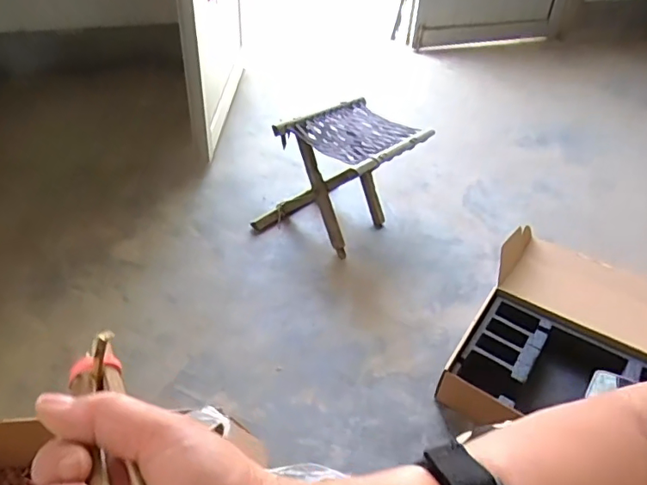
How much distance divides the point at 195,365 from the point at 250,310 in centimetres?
16.5

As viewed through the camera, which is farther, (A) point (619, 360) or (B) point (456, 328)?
(B) point (456, 328)

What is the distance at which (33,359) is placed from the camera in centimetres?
94.9

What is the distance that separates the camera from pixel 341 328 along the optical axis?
1.061 metres

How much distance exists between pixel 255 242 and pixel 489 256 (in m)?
0.585

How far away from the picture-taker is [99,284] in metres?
1.150

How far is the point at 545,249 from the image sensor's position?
4.290 ft

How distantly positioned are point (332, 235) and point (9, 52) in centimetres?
138.3

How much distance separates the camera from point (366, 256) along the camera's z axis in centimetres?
127.0

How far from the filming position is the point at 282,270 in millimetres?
1204

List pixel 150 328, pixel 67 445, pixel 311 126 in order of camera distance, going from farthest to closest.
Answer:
pixel 311 126 → pixel 150 328 → pixel 67 445

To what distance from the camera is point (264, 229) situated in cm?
132.9

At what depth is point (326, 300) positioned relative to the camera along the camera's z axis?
3.667 feet

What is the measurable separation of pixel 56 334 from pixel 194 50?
2.493 ft

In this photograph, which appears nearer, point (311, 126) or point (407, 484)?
point (407, 484)

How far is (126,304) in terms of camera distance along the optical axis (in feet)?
3.617

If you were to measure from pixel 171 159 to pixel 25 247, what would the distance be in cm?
53.1

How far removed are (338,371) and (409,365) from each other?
0.139 meters

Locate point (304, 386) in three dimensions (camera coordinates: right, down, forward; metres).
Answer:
(-0.035, 0.264, 0.953)

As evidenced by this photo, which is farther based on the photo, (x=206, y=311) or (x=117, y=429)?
(x=206, y=311)

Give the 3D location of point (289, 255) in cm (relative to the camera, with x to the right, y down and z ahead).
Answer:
(-8.2, 3.2, 125.4)

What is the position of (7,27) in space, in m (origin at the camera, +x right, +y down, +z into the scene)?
(-1.065, -0.726, 1.755)

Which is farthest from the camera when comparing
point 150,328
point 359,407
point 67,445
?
point 150,328
